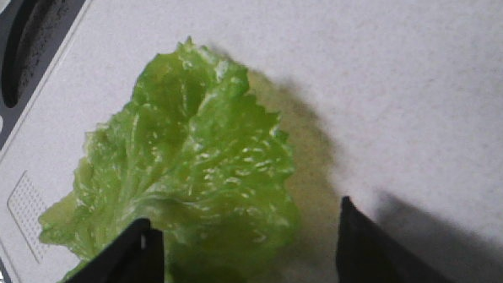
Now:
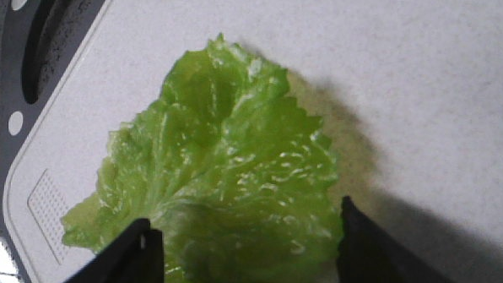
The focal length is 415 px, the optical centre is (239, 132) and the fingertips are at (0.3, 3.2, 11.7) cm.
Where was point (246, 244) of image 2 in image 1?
[211, 235]
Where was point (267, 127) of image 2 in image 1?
[229, 124]
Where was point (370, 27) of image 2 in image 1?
[327, 30]
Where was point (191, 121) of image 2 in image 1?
[162, 120]
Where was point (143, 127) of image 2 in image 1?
[118, 128]
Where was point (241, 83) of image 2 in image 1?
[210, 83]
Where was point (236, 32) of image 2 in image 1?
[206, 35]
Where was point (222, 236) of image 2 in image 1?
[189, 228]
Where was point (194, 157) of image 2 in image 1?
[164, 154]
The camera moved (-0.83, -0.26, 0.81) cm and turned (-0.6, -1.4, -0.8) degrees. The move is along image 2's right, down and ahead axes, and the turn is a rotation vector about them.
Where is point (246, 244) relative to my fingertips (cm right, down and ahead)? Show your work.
In image 1: (211, 235)
Lens distortion: small
Without the rotation = (211, 235) rotated by (0.6, 1.4, 0.8) degrees = (220, 230)
Parallax in x = 220 − 246 = -26 px
Pixels from centre = 220 − 239 = -19 px
Depth = (focal length × move right − pixels from centre × move ahead) / parallax = (415 × (-0.83) − (-19) × 0.81) / (-26) = (-344.45 − (-15.39)) / (-26) = -329.06 / (-26) = 12.7 cm
Right of the camera = (x − centre x) × depth / focal length = (246 − 239) × 12.7 / 415 = 0.2 cm
Down from the camera = (y − centre y) × depth / focal length = (244 − 132) × 12.7 / 415 = 3.4 cm
From the fingertips = (right, down, depth) − fingertips = (0.2, 3.4, 12.7) − (0.3, 3.2, 11.7) = (-0.1, 0.2, 1.0) cm
If I closed now, would that point be between the fingertips? maybe
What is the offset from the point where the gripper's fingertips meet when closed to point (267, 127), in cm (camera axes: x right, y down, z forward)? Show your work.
In image 1: (229, 124)
Lens distortion: small
Without the rotation = (229, 124) rotated by (0.6, 1.4, 0.8) degrees = (239, 120)
Parallax in x = 239 − 267 = -28 px
Pixels from centre = 239 − 239 = 0 px
Depth = (focal length × move right − pixels from centre × move ahead) / parallax = (415 × (-0.83) − 0 × 0.81) / (-28) = (-344.45 − 0) / (-28) = -344.45 / (-28) = 12.3 cm
Right of the camera = (x − centre x) × depth / focal length = (267 − 239) × 12.3 / 415 = 0.8 cm
Down from the camera = (y − centre y) × depth / focal length = (127 − 132) × 12.3 / 415 = -0.1 cm
From the fingertips = (right, down, depth) − fingertips = (0.8, -0.1, 12.3) − (0.3, 3.2, 11.7) = (0.5, -3.3, 0.6) cm
If I closed now, would that point be between the fingertips? no
